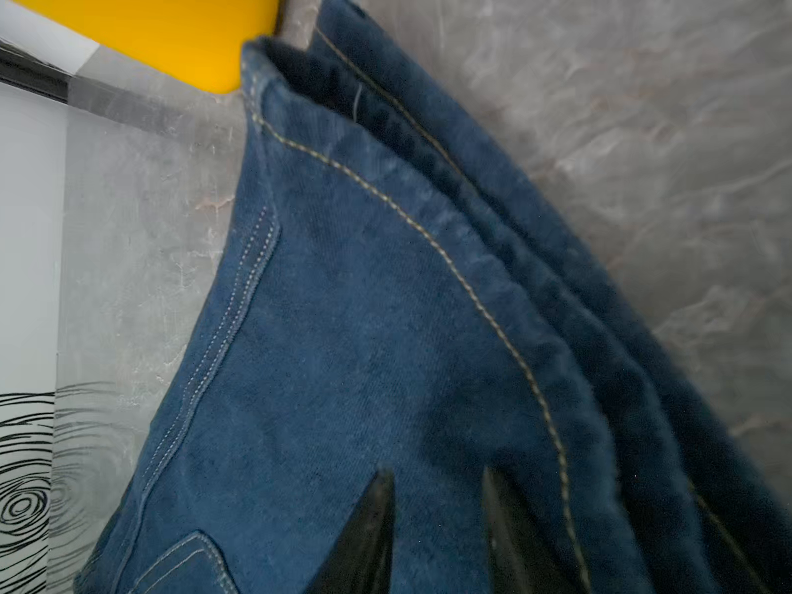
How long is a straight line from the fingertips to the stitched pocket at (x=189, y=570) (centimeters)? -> about 18.6 centimeters
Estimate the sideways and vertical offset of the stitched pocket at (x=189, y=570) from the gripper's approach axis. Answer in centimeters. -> left: 13.8 centimeters, down: 11.9 centimeters
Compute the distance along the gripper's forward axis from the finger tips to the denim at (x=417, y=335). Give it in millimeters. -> about 25 millimeters
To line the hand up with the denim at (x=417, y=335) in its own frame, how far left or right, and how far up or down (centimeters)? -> left: 0.8 centimeters, up: 3.2 centimeters
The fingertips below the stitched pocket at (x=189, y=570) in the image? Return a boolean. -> false
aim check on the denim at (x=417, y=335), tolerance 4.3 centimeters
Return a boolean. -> true
